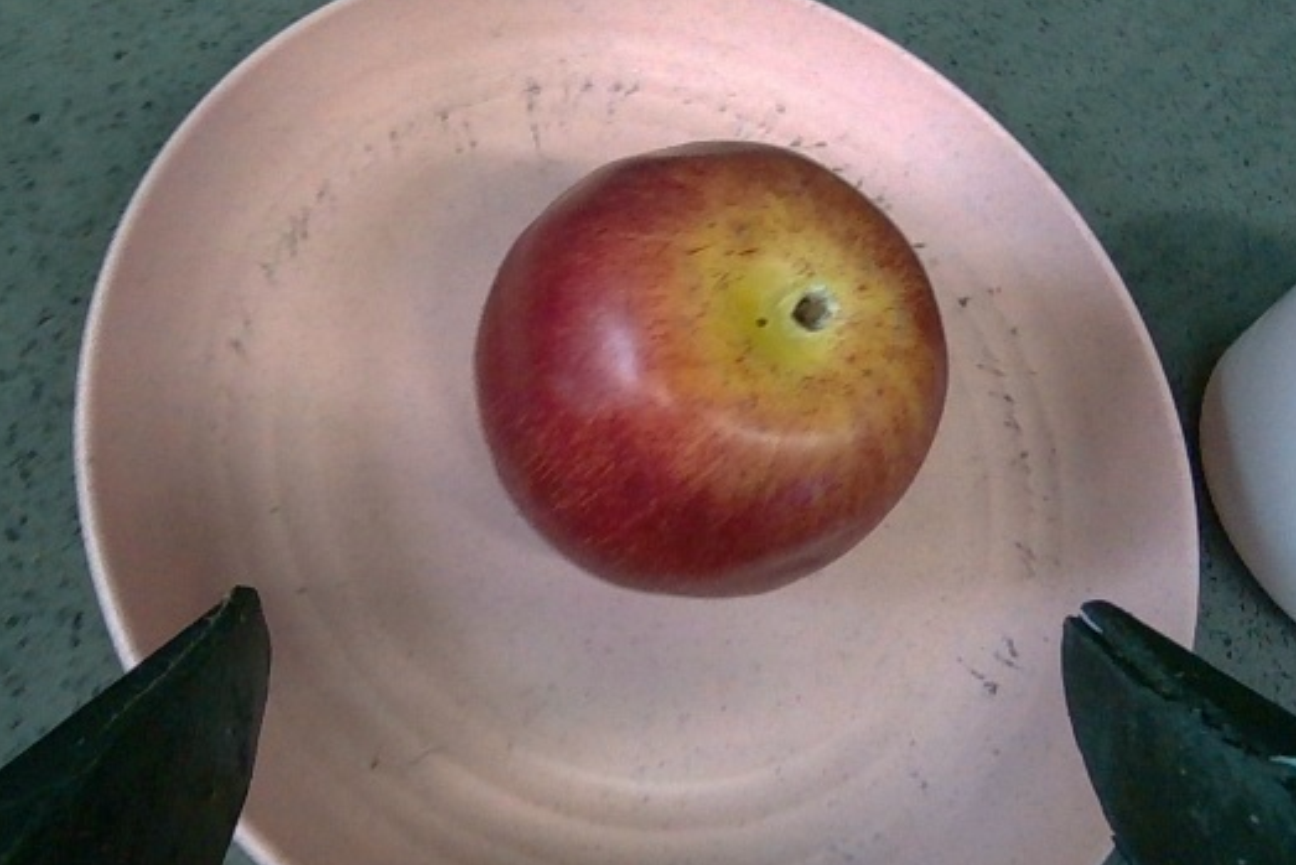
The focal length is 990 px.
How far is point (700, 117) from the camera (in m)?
0.243
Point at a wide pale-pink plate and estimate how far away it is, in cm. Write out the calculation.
Position in the image: (323, 459)
Endpoints: (78, 475), (1188, 475)
Size in pixels = 1188 − 78 = 1110 px
Actual size ≈ 21.5 cm
Distance from the camera = focal length × actual size ÷ size in pixels = 990 × 21.5 ÷ 1110 = 19.2 cm
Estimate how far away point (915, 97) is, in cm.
23.8
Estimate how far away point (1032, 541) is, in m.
0.218
